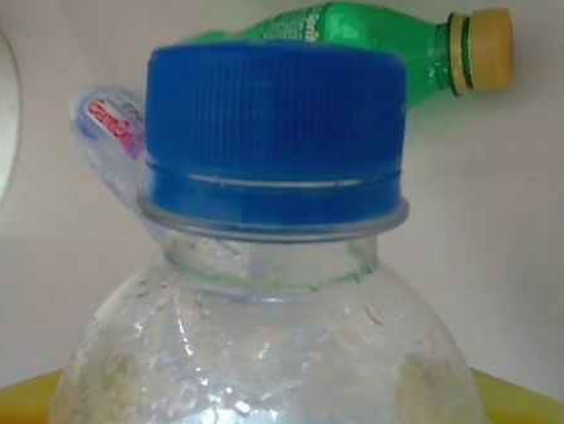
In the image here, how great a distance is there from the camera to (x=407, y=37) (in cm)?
19.6

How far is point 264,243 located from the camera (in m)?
0.071

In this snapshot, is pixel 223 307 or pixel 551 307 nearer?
pixel 223 307

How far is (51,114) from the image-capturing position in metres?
0.417

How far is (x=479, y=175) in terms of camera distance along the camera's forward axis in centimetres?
21.9

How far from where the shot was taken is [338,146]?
69mm

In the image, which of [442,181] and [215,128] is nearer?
[215,128]

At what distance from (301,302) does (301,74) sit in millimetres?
32

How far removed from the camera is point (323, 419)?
0.067 m

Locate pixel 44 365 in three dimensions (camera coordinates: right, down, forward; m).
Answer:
(-0.199, 0.129, 0.410)

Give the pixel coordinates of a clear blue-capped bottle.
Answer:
(274, 342)

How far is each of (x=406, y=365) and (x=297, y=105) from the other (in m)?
0.041

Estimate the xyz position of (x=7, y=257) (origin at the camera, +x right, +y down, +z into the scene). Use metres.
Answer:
(-0.256, 0.042, 0.454)

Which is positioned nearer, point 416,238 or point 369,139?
point 369,139

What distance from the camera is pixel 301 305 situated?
2.90 inches

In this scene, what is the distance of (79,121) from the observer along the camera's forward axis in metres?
0.303

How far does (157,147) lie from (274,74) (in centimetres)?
2.0

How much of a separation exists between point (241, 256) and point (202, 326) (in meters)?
0.011
